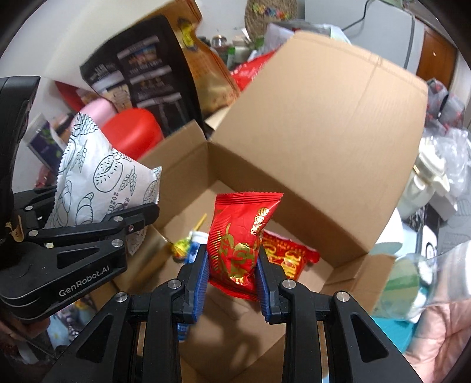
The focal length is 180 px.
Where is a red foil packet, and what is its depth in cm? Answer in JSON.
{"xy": [241, 218], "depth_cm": 10.3}
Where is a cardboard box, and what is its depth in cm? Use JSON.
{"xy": [327, 127], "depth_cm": 16.1}
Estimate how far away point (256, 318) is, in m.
0.190
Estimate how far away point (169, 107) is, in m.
0.255
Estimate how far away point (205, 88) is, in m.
0.253
